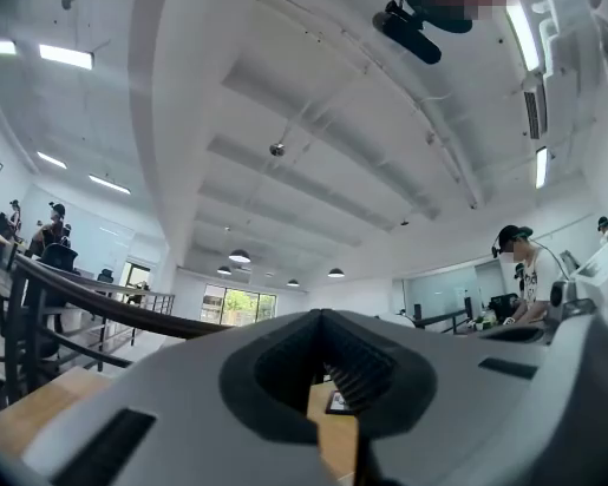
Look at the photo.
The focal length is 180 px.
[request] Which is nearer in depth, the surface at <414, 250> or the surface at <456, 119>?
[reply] the surface at <456, 119>
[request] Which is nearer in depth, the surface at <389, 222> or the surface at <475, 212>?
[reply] the surface at <475, 212>
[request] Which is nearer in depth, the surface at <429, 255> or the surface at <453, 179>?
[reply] the surface at <453, 179>
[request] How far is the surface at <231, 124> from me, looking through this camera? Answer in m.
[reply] 2.58 m
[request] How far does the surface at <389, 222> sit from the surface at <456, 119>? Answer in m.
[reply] 3.87 m
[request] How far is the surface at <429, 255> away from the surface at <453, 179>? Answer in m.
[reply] 2.47 m
